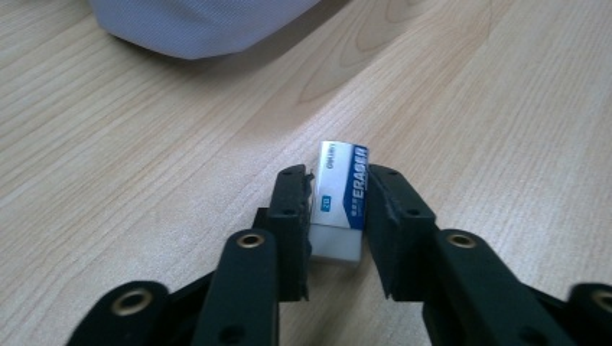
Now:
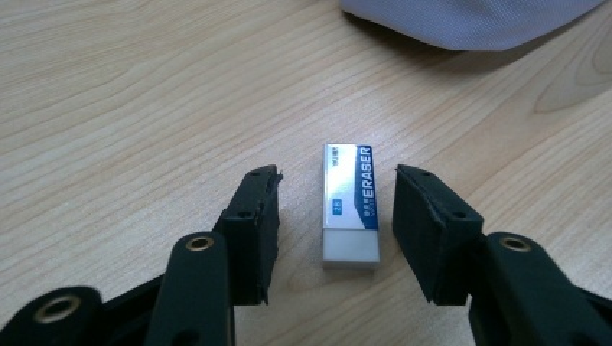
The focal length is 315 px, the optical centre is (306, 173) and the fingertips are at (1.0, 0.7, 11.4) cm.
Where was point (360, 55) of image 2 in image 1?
[124, 76]
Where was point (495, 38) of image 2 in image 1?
[225, 41]
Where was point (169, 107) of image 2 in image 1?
out of view
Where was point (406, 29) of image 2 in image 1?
[145, 43]
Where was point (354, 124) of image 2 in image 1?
[112, 155]
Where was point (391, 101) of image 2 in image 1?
[155, 121]
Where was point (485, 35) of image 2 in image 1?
[211, 40]
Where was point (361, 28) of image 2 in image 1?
[127, 45]
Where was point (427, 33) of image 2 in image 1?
[164, 46]
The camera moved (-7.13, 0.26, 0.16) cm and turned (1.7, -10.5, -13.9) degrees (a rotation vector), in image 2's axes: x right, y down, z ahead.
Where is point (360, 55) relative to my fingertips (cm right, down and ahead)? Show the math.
In image 1: (124, 76)
Lens distortion: small
Without the rotation = (124, 76) rotated by (-1.7, 10.5, 13.9) degrees = (219, 62)
Shift in x = 219 − 360 = -141 px
Pixels from centre = 219 − 306 = -87 px
Depth = (focal length × move right − pixels from centre × move ahead) ÷ shift = (315 × (-7.13) − (-87) × 0.16) ÷ (-141) = (-2245.95 − (-13.92)) ÷ (-141) = -2232.03 ÷ (-141) = 15.8 cm
Right of the camera = (x − centre x) × depth ÷ focal length = (360 − 306) × 15.8 ÷ 315 = 2.7 cm
Down from the camera = (y − centre y) × depth ÷ focal length = (55 − 173) × 15.8 ÷ 315 = -5.9 cm
From the fingertips = (right, down, depth) − fingertips = (2.7, -5.9, 15.8) − (1.0, 0.7, 11.4) = (1.7, -6.6, 4.4) cm
If I closed now, would that point be between the fingertips? no
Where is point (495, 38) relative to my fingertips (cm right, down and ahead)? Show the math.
In image 1: (225, 41)
Lens distortion: small
Without the rotation = (225, 41) rotated by (-1.7, 10.5, 13.9) degrees = (316, 46)
Shift in x = 316 − 495 = -179 px
Pixels from centre = 316 − 306 = 10 px
Depth = (focal length × move right − pixels from centre × move ahead) ÷ shift = (315 × (-7.13) − 10 × 0.16) ÷ (-179) = (-2245.95 − 1.6) ÷ (-179) = -2247.55 ÷ (-179) = 12.6 cm
Right of the camera ≈ 7.7 cm
Down from the camera ≈ -5.5 cm
From the fingertips = (right, down, depth) − fingertips = (7.7, -5.5, 12.6) − (1.0, 0.7, 11.4) = (6.7, -6.2, 1.2) cm
If I closed now, would that point be between the fingertips? no
